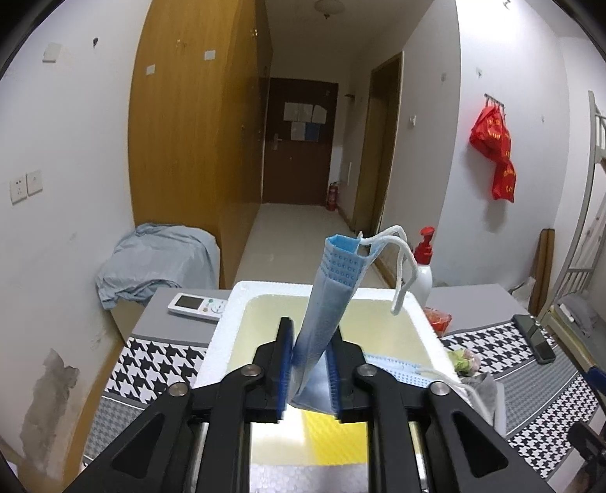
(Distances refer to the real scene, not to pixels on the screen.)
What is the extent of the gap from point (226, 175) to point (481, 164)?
1.57 m

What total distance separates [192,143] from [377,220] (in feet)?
6.09

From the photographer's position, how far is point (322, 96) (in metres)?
3.16

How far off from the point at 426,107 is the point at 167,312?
1795mm

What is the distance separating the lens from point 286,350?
8.9 cm

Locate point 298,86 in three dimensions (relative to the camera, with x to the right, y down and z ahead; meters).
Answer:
(-0.077, -2.451, 3.068)

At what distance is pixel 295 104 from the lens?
10.493ft

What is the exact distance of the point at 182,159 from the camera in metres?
1.12

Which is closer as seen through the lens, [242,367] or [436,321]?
[242,367]

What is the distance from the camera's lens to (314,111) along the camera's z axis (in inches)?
128.39

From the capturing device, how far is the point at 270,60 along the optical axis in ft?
8.69

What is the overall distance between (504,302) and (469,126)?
1.08 meters

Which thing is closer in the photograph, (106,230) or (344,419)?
(344,419)

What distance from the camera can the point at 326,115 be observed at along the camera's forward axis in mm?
3294

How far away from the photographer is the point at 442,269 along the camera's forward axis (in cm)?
140.4

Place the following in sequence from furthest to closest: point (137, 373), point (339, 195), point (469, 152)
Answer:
point (339, 195), point (469, 152), point (137, 373)

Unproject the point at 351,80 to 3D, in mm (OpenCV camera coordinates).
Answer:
(706, -2497, 2916)

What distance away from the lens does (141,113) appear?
964 mm

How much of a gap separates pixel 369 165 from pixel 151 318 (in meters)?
2.69

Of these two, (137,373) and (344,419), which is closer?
(344,419)

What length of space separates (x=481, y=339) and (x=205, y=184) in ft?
4.34

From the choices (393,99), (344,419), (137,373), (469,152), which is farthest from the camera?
(393,99)

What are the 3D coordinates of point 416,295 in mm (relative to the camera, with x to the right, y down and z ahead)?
(162, 68, 310)
